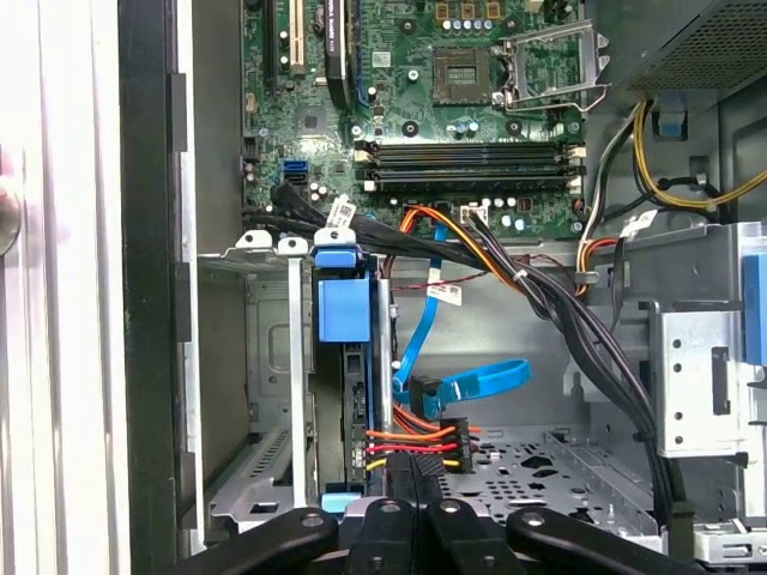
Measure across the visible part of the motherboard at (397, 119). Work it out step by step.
Physical size ≈ 24.3 cm
Edges: (243, 119), (581, 119)
Size in the image = 581 − 243 = 338 px
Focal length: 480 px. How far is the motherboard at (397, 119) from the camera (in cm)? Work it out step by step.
Depth = focal length × physical size / size in the image = 480 × 24.3 / 338 = 34.5 cm
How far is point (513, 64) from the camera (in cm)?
33.6
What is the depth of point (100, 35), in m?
0.36
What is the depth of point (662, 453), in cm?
19.8
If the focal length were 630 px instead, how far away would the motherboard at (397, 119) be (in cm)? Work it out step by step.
Depth = focal length × physical size / size in the image = 630 × 24.3 / 338 = 45.3 cm
